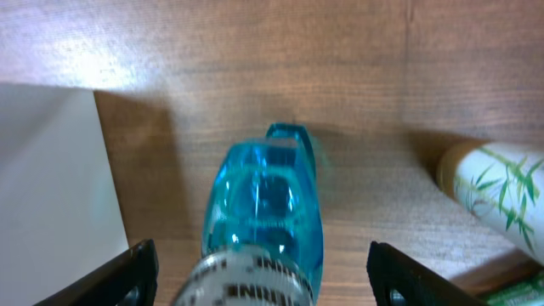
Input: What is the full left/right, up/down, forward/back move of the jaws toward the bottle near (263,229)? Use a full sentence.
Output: The TCP reaches the bottle near (263,229) after a tool-frame translation of 2 millimetres left, 13 millimetres up and 3 millimetres back.
